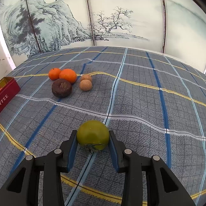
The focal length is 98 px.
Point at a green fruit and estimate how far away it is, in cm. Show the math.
Location: (92, 135)
Edges: (81, 123), (105, 147)
Size in the image = √((105 − 81)² + (147 − 123)²) = 34 px
True size ≈ 3.8 cm
Distance = focal length × true size / size in the image = 98 × 3.8 / 34 = 11.0 cm
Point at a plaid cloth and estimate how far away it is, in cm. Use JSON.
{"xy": [139, 98], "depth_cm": 17.1}
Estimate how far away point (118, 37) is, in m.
0.512
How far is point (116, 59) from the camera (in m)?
0.312
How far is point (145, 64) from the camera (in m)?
0.273
